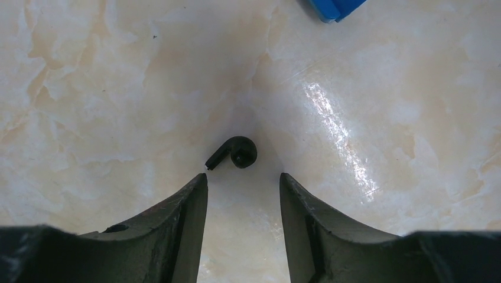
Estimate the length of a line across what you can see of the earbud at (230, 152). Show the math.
Real span ≈ 2.5 cm
Edge pixels: (214, 153), (256, 151)
Span in pixels = √((256 - 214)² + (153 - 151)²) = 42 px
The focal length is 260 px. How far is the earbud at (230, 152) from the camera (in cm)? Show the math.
Distance from the camera = focal length × real span / span in pixels = 260 × 2.5 / 42 = 15.5 cm
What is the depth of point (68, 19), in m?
0.137
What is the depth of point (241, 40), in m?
0.134
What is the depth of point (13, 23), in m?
0.139
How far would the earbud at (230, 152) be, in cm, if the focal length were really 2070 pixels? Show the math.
Distance from the camera = focal length × real span / span in pixels = 2070 × 2.5 / 42 = 123.2 cm
